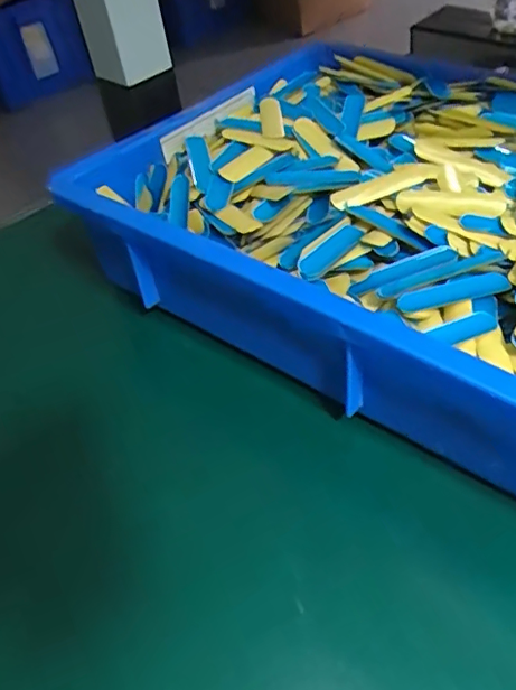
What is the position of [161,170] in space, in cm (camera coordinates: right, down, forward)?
(-5.9, -10.6, 37.8)

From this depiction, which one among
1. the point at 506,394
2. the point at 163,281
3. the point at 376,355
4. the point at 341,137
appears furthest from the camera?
the point at 341,137

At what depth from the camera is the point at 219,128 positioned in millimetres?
450

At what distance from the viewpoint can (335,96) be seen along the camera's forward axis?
47.7 cm

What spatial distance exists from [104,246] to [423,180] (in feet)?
0.653

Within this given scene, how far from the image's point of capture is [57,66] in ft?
7.655

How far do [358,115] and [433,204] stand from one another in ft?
0.336

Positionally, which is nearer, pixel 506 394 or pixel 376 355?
pixel 506 394

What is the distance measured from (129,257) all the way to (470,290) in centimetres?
19.4

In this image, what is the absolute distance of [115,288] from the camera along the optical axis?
16.43 inches

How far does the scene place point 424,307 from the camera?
12.68 inches

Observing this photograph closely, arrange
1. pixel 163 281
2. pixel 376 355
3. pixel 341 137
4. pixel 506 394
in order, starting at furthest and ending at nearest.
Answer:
pixel 341 137
pixel 163 281
pixel 376 355
pixel 506 394

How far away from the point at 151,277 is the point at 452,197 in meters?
0.185

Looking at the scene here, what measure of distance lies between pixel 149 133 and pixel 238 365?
0.550 ft

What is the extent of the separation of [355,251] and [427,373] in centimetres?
11.0

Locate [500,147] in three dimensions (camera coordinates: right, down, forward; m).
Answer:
(0.160, -0.130, 0.394)

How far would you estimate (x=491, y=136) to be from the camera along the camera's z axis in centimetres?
39.5

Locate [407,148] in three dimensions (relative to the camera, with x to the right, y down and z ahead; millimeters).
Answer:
(103, -135, 414)

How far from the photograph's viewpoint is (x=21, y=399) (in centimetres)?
49.2

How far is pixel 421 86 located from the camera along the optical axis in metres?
0.439

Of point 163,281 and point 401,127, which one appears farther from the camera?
point 401,127

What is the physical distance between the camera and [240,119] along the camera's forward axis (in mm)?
456

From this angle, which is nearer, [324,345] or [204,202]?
[324,345]
